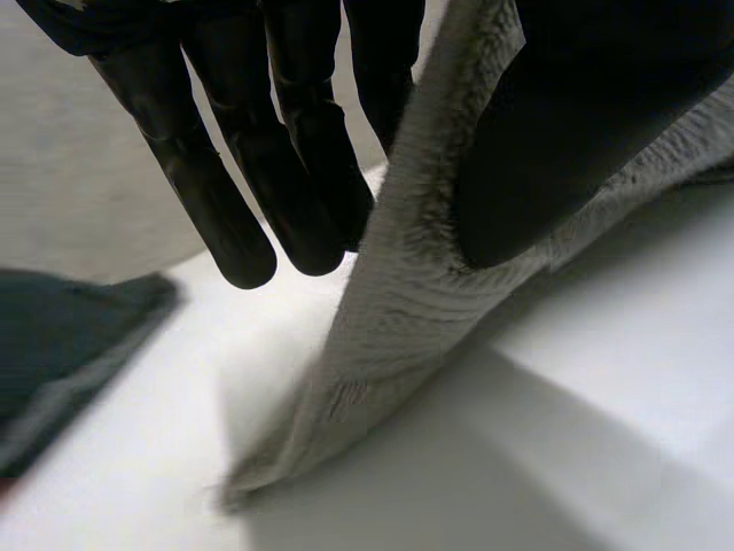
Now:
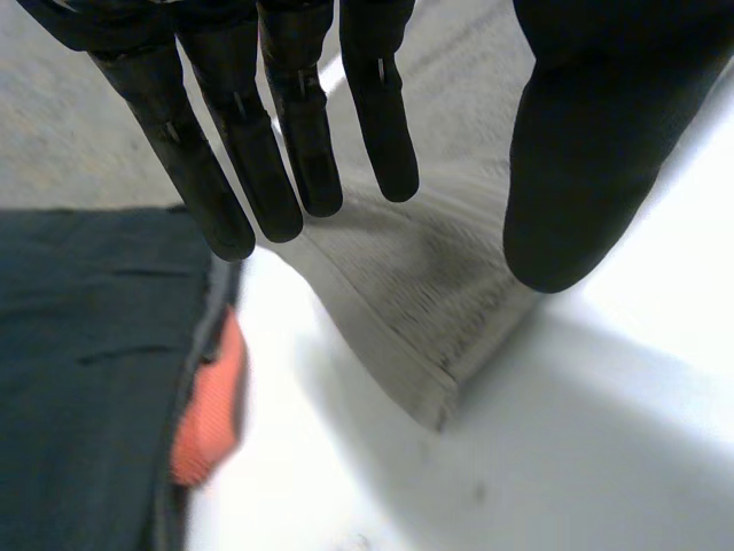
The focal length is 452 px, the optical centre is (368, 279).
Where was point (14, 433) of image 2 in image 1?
out of view
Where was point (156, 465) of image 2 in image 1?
out of view
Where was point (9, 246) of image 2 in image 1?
out of view
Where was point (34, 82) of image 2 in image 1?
[46, 106]
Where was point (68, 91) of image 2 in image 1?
[78, 124]
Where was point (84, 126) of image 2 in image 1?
[80, 163]
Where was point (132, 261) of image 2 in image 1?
out of view
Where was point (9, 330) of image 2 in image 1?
out of view
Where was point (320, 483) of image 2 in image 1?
out of view
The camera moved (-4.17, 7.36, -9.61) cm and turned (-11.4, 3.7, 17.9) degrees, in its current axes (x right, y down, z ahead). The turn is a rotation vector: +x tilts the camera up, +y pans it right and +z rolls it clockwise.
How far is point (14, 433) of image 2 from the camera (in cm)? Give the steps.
In image 1: out of view, so can't triangulate
Depth by eye ≈ 20.8 cm
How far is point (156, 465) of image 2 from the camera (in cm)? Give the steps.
In image 1: out of view, so can't triangulate
Depth by eye ≈ 19.7 cm
